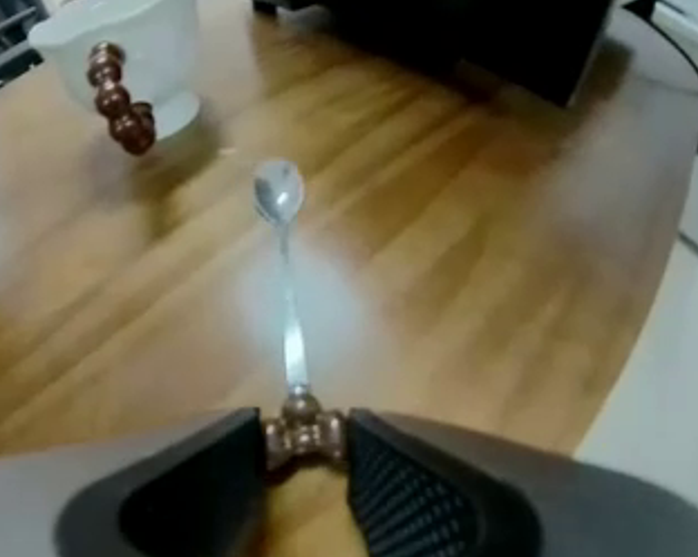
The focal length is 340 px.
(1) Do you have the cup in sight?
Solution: Yes
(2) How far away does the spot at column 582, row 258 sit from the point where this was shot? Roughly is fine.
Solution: 6in
